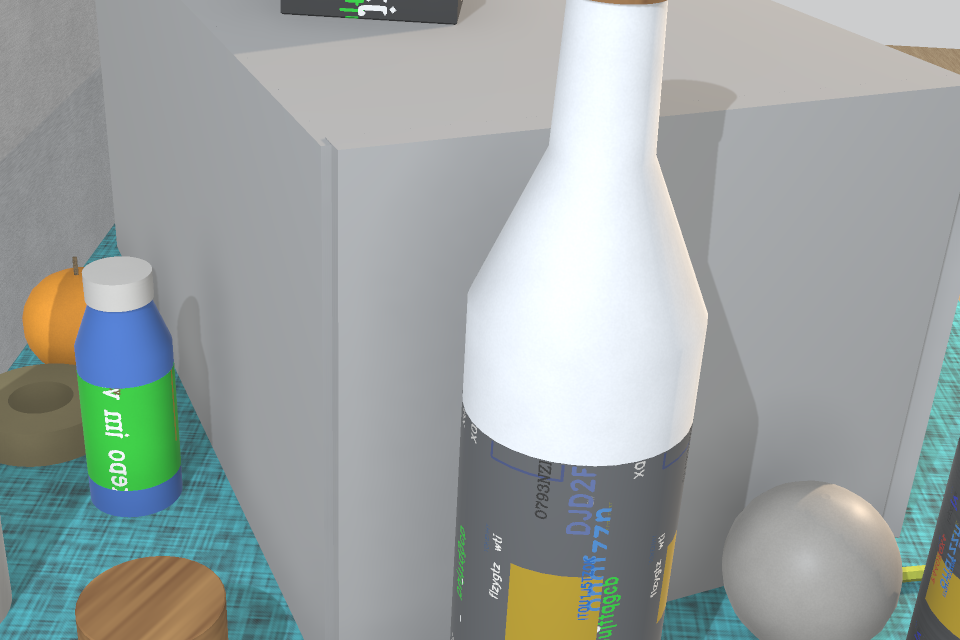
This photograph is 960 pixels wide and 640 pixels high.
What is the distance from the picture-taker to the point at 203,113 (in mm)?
552

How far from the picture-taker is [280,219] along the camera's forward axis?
0.46 metres

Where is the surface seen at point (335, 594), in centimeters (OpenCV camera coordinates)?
(-5.5, 10.5, 48.4)

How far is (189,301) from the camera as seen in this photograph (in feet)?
2.13

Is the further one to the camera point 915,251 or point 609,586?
point 915,251

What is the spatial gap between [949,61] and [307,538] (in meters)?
4.95

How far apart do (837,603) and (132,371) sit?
313 mm

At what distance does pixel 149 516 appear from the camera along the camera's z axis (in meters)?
0.60

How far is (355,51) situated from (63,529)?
0.26m

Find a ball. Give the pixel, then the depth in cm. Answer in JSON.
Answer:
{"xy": [812, 565], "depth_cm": 49.4}

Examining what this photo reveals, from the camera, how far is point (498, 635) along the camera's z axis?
0.42m

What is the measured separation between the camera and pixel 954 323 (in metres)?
0.82

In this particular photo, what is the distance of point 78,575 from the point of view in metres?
0.56

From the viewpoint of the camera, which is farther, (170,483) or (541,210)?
(170,483)

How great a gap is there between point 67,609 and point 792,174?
347mm

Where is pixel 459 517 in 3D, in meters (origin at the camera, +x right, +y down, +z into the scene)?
(-0.007, 0.067, 0.429)

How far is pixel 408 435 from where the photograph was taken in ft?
1.51

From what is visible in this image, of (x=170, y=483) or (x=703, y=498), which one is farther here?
(x=170, y=483)
